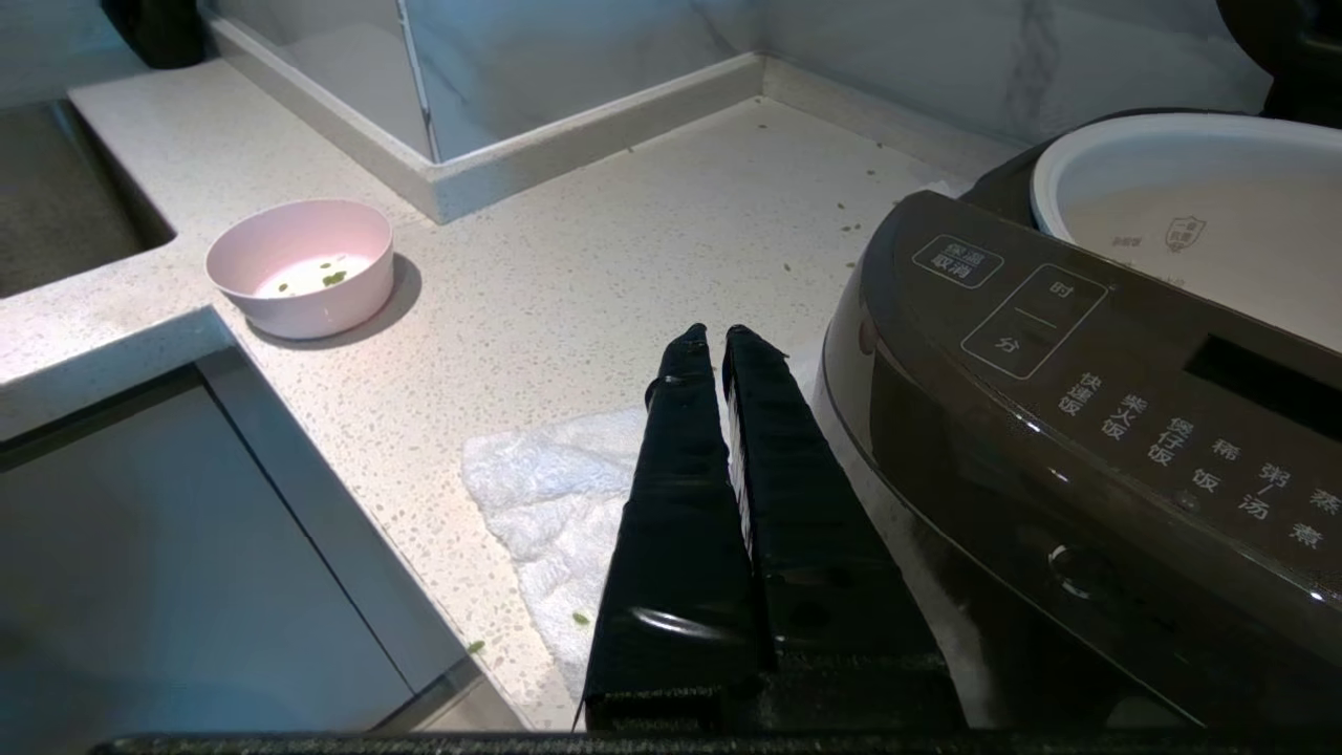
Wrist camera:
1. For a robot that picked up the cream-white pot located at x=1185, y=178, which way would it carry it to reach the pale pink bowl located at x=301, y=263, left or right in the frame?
left
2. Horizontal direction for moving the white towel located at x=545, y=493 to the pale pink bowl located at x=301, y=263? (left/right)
left
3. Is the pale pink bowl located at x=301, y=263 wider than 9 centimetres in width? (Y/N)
Y
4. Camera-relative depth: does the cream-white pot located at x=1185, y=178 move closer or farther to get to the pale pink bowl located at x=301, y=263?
farther
